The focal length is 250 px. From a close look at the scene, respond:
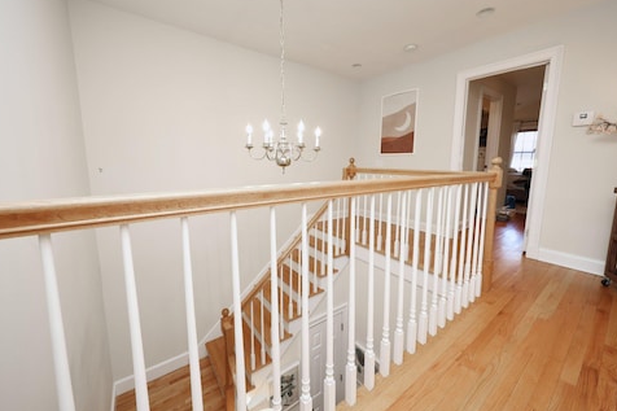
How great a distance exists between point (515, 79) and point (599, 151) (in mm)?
2400

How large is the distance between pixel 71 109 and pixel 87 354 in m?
1.68

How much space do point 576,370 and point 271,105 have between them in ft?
10.9

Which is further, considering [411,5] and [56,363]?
[411,5]

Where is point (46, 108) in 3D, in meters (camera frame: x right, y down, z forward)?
(-1.39, -0.53, 1.41)

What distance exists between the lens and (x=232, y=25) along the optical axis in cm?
240

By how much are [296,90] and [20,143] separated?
2765 millimetres

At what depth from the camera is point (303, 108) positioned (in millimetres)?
3428

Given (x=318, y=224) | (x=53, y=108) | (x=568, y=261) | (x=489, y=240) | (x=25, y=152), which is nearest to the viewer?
(x=25, y=152)

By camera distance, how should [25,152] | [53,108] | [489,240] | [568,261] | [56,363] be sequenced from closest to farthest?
1. [56,363]
2. [25,152]
3. [53,108]
4. [489,240]
5. [568,261]

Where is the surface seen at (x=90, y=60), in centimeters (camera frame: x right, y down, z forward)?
(-179, -122, 214)

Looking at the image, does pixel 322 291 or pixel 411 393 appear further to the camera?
pixel 322 291

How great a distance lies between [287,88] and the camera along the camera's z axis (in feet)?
10.7

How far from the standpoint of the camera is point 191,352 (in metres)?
0.70

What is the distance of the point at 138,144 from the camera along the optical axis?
7.87ft

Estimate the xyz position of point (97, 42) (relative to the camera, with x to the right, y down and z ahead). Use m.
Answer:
(-1.74, -1.38, 2.15)

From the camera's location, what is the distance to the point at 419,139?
3.29 m

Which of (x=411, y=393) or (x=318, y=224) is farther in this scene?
(x=318, y=224)

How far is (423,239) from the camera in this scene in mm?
2975

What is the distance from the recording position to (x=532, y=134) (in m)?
6.49

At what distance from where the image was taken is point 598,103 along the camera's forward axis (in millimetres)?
1970

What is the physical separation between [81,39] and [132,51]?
34cm

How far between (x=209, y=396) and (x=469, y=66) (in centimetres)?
441
